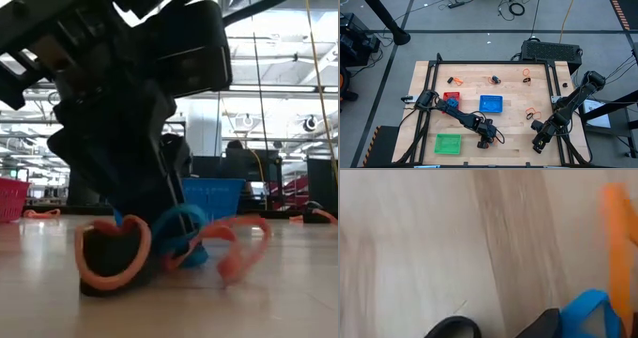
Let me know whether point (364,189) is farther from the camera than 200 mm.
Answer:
nope
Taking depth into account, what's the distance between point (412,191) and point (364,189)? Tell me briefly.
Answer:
Straight line: 14 mm.
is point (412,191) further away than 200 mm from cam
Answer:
nope
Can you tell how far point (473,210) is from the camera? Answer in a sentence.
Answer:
I'd say 117 mm.
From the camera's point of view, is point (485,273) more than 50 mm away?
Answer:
yep
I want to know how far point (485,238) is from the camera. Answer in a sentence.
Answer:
Its depth is about 115 mm.
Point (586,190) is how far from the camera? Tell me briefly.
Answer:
Around 117 mm.
